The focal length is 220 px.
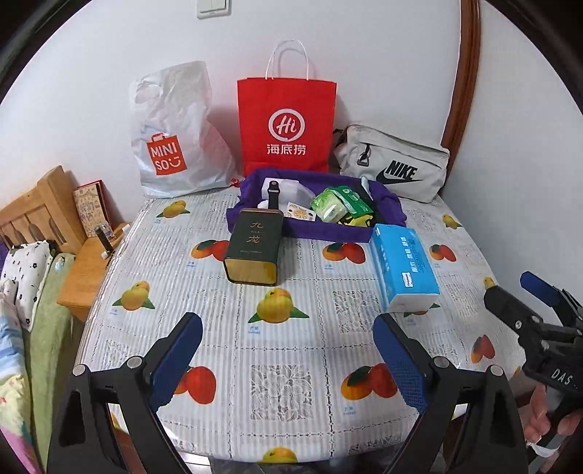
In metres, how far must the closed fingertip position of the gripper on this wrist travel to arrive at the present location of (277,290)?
0.23

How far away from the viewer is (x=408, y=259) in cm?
33.1

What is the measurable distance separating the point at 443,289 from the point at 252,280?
365 mm

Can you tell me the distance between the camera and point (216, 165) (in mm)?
486

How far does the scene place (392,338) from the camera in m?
0.09

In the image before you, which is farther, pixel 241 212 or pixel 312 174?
pixel 312 174

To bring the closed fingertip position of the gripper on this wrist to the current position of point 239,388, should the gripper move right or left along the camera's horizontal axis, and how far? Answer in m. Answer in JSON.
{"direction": "left", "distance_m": 0.061}

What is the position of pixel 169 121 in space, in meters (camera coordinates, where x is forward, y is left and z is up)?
(0.355, 0.243, 0.270)

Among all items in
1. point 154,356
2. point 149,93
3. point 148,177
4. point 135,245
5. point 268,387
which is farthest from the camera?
point 148,177

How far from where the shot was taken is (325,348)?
289mm

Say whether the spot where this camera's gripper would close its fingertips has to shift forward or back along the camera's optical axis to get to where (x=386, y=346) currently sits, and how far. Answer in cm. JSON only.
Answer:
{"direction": "back", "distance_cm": 3.6}

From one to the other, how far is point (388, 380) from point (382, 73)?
756 millimetres

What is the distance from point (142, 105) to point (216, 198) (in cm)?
29.3

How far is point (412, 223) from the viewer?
1.614ft

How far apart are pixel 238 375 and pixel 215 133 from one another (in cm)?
49.4

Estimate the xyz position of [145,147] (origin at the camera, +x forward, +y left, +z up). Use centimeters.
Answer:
(39.3, 32.3, 24.0)

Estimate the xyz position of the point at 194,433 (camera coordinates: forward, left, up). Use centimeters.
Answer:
(19.4, 11.7, -22.5)

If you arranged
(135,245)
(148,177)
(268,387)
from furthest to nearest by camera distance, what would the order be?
1. (148,177)
2. (135,245)
3. (268,387)

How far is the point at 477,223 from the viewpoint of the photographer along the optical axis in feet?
1.84

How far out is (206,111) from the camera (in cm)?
38.9

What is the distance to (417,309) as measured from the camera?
1.061 feet

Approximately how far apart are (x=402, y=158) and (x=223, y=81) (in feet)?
1.74

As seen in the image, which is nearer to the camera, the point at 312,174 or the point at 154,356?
the point at 154,356

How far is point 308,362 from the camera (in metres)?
0.28

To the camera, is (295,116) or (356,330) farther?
(295,116)

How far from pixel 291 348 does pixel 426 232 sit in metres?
0.42

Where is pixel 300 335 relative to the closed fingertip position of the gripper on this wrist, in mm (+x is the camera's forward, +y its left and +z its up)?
(170, -19, -81)
